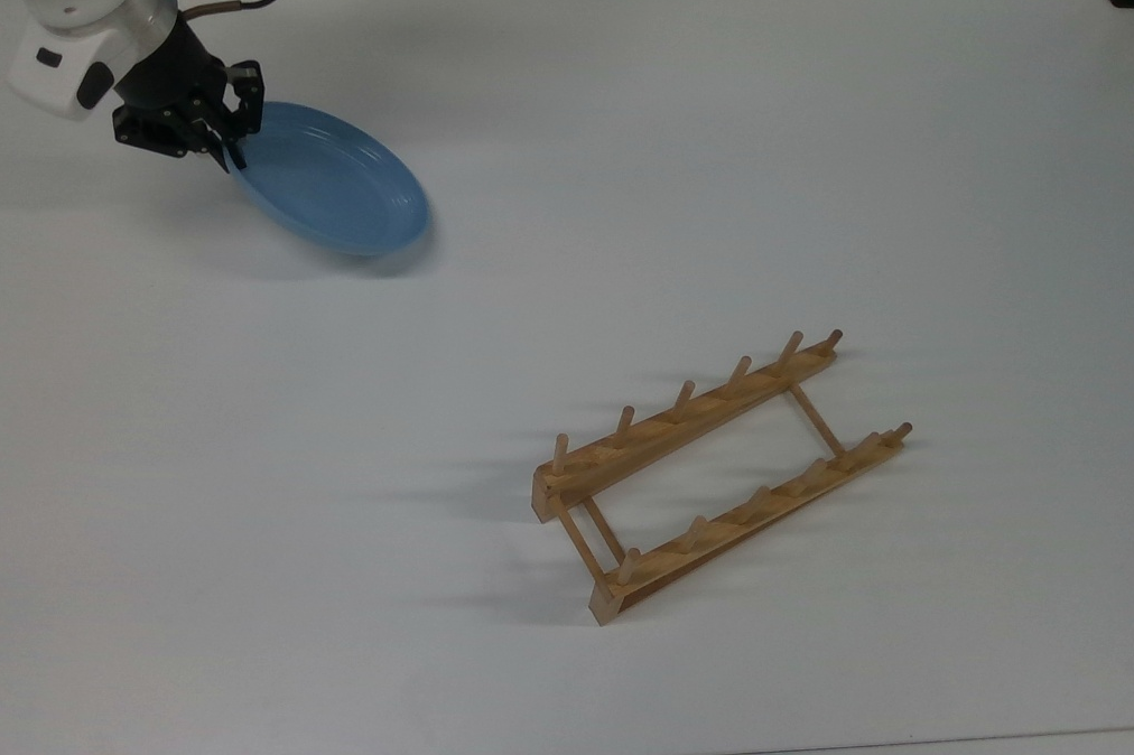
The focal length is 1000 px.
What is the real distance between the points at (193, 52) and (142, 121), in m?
0.097
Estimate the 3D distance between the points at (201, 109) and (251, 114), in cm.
4.5
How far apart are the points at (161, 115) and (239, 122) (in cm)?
6.5
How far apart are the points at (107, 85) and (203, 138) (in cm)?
14.7
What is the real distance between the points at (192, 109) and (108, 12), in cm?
14.5
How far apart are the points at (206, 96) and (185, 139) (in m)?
0.048
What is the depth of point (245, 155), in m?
0.880
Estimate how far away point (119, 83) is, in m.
0.734
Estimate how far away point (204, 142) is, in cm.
84.3
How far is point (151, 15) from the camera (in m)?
0.690
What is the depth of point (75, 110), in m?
0.682
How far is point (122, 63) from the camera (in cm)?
69.5
